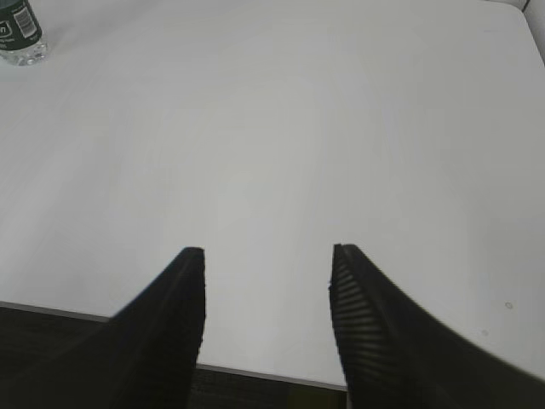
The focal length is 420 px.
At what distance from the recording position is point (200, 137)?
0.467 metres

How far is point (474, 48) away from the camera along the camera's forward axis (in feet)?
1.957

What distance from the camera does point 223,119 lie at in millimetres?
485

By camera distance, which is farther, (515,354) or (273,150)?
(273,150)

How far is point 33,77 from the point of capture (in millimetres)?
508

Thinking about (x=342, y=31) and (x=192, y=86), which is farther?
(x=342, y=31)

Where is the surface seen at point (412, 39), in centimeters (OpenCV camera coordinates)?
(19.8, -21.4, 60.3)

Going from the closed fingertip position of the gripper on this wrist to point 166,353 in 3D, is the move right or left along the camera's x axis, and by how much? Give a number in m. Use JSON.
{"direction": "left", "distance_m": 0.019}

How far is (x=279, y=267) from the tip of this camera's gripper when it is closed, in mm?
260

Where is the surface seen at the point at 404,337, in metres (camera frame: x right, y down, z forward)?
(0.023, 0.026, 0.074)

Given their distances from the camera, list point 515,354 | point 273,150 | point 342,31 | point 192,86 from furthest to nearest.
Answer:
point 342,31 → point 192,86 → point 273,150 → point 515,354

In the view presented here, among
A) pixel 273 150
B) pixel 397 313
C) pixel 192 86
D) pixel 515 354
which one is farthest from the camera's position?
pixel 192 86

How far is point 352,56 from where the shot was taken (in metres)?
0.572

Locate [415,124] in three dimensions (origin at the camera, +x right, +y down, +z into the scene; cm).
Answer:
(16.8, -7.6, 49.8)

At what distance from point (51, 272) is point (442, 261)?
34.8cm

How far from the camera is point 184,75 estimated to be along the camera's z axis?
1.735 feet

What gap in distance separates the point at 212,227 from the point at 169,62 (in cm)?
25.8

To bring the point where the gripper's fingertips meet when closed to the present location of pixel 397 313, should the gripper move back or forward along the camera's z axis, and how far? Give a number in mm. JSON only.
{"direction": "back", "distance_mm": 38}

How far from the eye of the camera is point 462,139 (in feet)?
1.597

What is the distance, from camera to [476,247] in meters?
0.401

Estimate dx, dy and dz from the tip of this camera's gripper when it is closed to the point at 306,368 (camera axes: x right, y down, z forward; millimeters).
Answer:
(26, 114, 207)

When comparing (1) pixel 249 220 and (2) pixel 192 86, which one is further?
(2) pixel 192 86

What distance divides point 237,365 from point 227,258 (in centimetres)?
9.2

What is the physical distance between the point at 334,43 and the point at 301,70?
0.079m

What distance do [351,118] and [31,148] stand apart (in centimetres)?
35.4

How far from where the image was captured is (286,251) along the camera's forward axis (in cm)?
38.7

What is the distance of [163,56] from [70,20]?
15.4 centimetres
